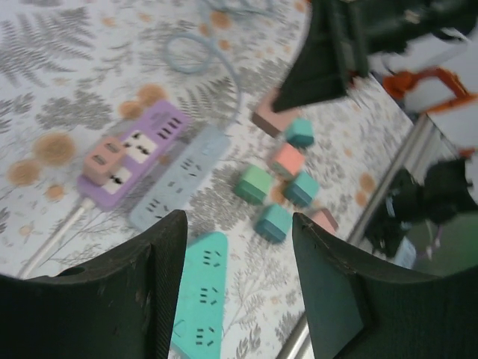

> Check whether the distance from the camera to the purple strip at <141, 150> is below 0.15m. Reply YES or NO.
NO.
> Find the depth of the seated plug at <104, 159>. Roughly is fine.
0.29m, roughly.
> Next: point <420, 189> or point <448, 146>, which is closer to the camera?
Point <420, 189>, by the look of it.
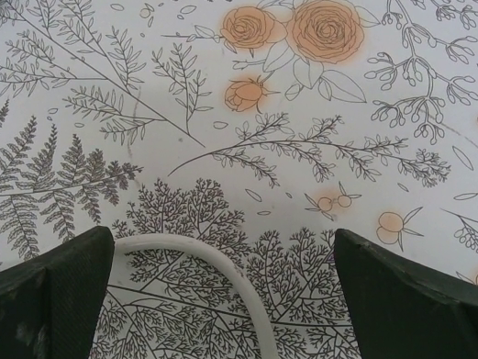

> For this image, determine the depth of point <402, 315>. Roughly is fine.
Around 0.09m.
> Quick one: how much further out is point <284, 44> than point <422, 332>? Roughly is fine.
About 0.11m.
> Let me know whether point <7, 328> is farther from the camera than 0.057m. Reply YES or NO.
YES.
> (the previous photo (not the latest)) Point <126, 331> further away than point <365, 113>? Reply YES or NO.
NO.
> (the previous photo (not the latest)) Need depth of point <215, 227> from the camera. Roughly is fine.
Looks like 0.40m.
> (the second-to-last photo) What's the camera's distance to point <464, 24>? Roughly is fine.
Approximately 0.26m.
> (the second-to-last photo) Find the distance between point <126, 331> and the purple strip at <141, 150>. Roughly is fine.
approx 0.31m
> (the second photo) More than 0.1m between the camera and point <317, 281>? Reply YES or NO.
YES.
